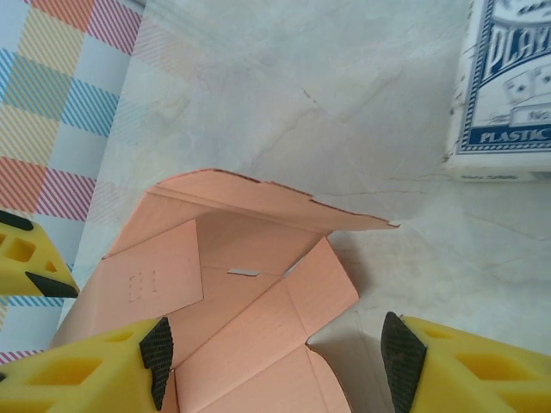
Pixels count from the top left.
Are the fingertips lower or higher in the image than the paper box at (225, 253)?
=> lower
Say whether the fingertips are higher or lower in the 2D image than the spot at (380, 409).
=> higher
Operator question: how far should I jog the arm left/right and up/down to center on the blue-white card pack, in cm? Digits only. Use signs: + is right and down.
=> [+7.8, -4.5]
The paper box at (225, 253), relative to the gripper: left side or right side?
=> left
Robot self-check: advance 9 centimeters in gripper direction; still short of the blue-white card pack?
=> nope
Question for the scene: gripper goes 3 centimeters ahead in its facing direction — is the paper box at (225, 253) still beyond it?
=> yep
